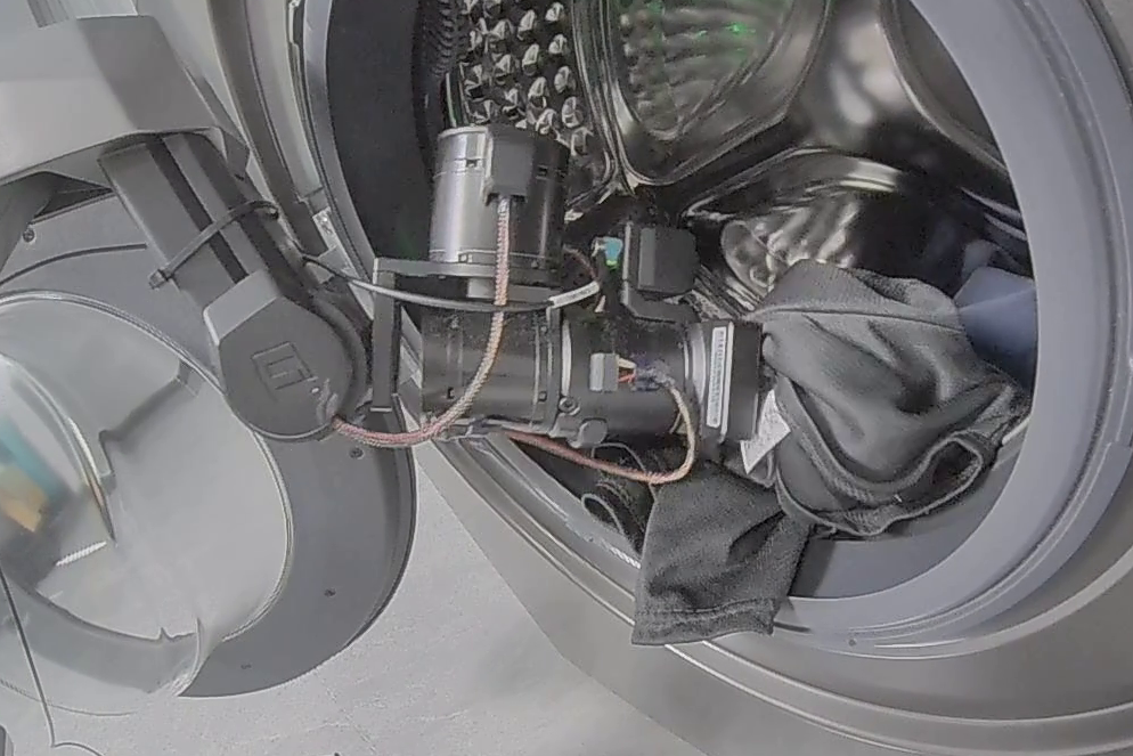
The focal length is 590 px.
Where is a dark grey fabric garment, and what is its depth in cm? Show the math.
Pixel: (718, 562)
Opposite edges: (716, 636), (734, 474)
Apparent size = sqrt((734 - 716)^2 + (636 - 474)^2) = 163 px
Physical size ≈ 7.3 cm
Distance from the camera = focal length * physical size / apparent size = 590 * 7.3 / 163 = 26.4 cm
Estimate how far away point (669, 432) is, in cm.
26.7
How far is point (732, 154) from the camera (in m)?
0.432
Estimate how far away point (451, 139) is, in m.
0.204
